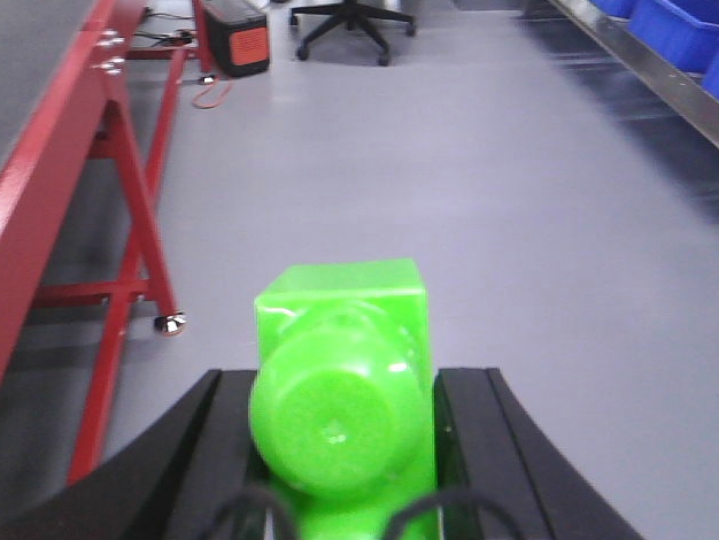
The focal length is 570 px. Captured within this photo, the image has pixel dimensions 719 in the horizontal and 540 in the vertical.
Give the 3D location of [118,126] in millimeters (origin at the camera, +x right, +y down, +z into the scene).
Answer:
(-447, -266, 1046)

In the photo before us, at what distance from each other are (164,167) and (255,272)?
621 millimetres

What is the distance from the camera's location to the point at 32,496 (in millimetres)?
1148

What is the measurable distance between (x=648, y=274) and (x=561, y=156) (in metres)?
0.598

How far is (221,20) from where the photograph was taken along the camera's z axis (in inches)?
90.24

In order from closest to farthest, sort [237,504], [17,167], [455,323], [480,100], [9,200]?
[237,504] → [9,200] → [17,167] → [455,323] → [480,100]

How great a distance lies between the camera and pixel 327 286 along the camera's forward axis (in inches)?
4.46

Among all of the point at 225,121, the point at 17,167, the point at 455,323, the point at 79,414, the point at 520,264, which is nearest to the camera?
the point at 17,167

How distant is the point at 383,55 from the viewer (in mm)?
2537

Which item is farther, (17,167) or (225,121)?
(225,121)

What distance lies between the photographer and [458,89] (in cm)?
244.9

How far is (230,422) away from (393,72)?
2.595 meters

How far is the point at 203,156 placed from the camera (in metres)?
2.005

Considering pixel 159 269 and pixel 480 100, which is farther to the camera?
pixel 480 100

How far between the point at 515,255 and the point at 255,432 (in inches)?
67.52

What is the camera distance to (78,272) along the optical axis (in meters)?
1.591

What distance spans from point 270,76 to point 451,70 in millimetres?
816

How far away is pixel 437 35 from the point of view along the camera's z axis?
2846 millimetres

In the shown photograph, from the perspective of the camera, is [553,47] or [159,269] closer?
[159,269]

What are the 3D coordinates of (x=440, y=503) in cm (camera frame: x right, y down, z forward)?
(1.2, 3.3, 8.5)

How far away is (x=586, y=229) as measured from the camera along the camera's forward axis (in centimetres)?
183.7

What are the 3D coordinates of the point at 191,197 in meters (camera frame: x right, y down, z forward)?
(-0.549, -0.237, 1.845)

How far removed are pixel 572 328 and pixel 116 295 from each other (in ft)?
3.791
